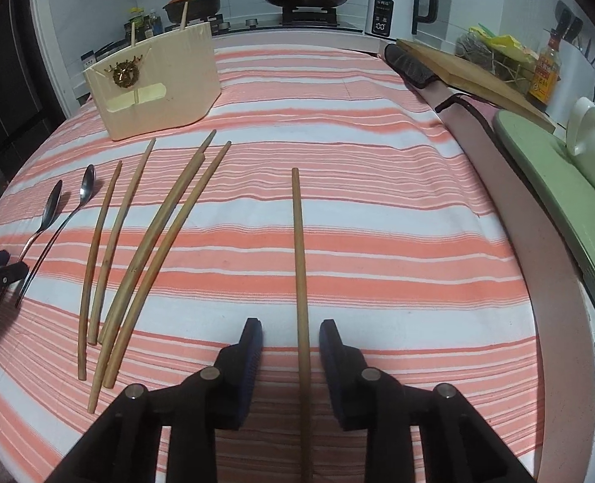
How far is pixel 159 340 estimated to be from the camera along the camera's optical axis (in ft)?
0.408

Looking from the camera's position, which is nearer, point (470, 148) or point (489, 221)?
point (489, 221)

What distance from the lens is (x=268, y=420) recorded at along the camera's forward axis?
10.1 cm

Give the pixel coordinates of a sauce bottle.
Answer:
[546,71]

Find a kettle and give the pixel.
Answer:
(397, 5)

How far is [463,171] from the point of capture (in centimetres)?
20.3

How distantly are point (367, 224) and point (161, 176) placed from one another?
18.9cm

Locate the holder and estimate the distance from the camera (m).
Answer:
(157,83), 0.219 m

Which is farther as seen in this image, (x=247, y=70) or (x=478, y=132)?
(x=247, y=70)

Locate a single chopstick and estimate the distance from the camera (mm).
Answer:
[300, 261], 156 mm

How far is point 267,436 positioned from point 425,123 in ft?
1.120

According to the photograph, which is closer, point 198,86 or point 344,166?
point 344,166

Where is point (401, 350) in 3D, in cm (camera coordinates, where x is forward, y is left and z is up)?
(12.0, -5.7, -5.8)

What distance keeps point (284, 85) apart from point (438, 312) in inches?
14.11

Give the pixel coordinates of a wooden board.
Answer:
[471, 71]

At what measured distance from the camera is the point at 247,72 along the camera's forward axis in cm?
38.2

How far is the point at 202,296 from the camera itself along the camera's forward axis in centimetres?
14.2

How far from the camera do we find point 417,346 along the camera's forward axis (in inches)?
4.76

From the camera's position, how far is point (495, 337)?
115 mm

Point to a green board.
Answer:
[562, 187]

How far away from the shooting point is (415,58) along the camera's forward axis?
0.999 feet

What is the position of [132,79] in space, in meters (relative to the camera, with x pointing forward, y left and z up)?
(0.204, 0.189, 0.194)

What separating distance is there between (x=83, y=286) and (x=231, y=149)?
0.181 meters
